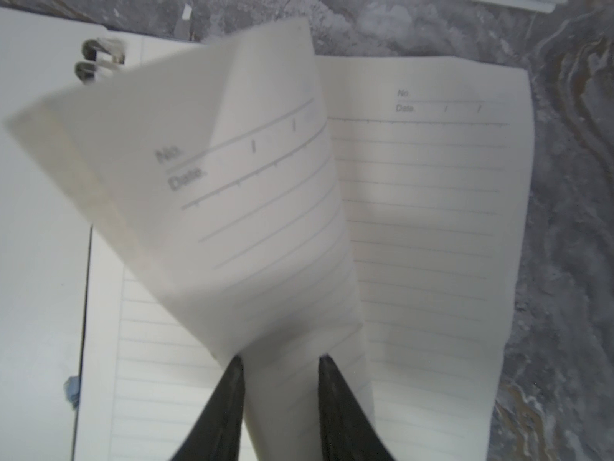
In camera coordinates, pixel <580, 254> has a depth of 5.2in.
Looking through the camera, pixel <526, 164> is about 5.1in away.
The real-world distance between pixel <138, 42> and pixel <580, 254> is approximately 8.8in.
